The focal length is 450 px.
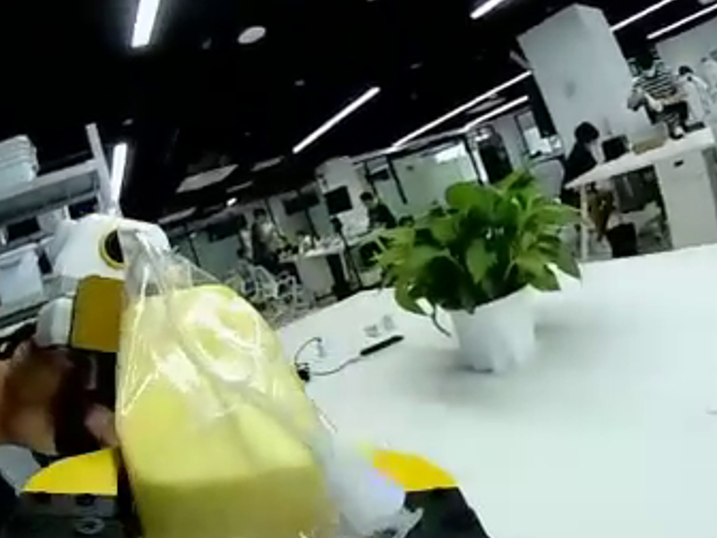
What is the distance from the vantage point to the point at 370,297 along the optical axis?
1794 mm

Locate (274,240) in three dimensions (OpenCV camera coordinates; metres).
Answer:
(-1.089, -0.375, 5.765)

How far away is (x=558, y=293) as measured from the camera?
3.309 ft

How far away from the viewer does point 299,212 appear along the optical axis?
595.2 centimetres

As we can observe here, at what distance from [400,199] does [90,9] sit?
4363 millimetres

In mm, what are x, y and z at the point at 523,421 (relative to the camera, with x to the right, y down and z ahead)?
(235, 203, 564)

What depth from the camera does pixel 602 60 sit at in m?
4.131

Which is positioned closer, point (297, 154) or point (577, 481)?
point (577, 481)

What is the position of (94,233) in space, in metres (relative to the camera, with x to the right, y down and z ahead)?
(-0.152, -0.021, 0.230)

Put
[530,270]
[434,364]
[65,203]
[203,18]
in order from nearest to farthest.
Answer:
[530,270], [434,364], [65,203], [203,18]

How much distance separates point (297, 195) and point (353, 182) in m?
0.770

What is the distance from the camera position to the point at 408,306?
81.0 cm

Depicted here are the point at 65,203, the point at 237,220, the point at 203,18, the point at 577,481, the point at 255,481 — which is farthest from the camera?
the point at 237,220

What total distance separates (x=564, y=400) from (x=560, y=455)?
12.7 cm

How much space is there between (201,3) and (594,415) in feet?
10.606

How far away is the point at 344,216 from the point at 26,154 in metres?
4.142

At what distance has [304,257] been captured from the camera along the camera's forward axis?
588.3 cm

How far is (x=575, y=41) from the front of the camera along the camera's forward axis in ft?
14.064

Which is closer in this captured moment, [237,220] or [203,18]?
[203,18]

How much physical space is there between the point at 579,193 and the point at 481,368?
3123mm

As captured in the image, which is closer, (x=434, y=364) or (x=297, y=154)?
(x=434, y=364)

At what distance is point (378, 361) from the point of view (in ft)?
3.407

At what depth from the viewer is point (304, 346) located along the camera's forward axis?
136.3 cm
